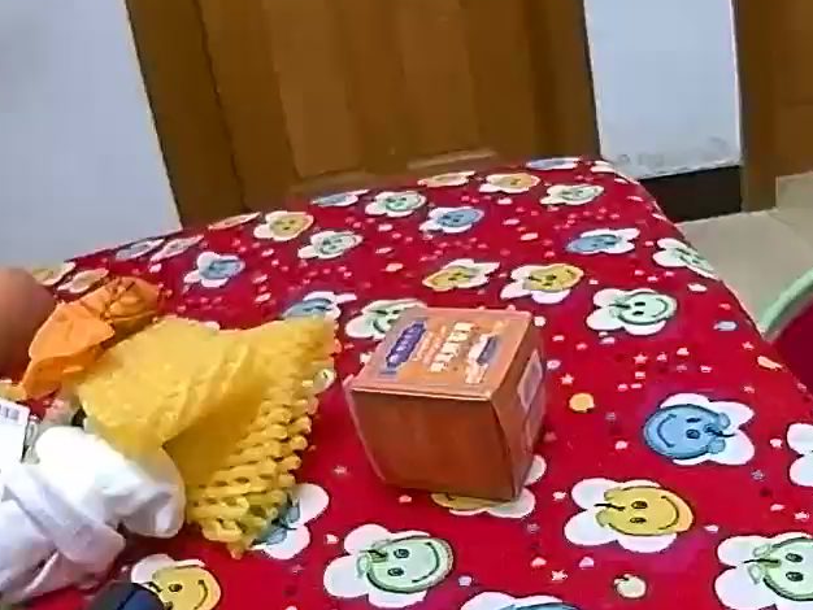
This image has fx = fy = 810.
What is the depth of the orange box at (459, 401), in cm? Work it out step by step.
Actual size: about 6.2 cm
Edge pixels: (346, 389), (543, 410)
Apparent size = sqrt((543 - 346)^2 + (410 - 389)^2) = 198 px
Depth = focal length * actual size / apparent size = 810 * 6.2 / 198 = 25.4 cm
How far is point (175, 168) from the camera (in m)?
1.667
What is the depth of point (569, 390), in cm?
30.0
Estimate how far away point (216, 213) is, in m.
1.832
